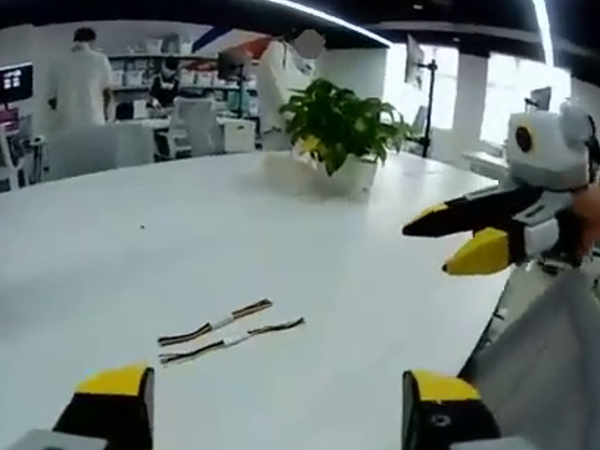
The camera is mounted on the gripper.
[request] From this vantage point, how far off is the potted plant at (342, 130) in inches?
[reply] 32.3 in
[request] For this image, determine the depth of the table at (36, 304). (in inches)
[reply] 12.7 in
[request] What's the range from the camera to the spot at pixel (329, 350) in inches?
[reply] 13.6 in
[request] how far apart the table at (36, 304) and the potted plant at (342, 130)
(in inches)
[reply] 31.5 in
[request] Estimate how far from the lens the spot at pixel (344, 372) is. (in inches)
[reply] 12.3 in
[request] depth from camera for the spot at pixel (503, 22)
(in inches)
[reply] 125.6 in
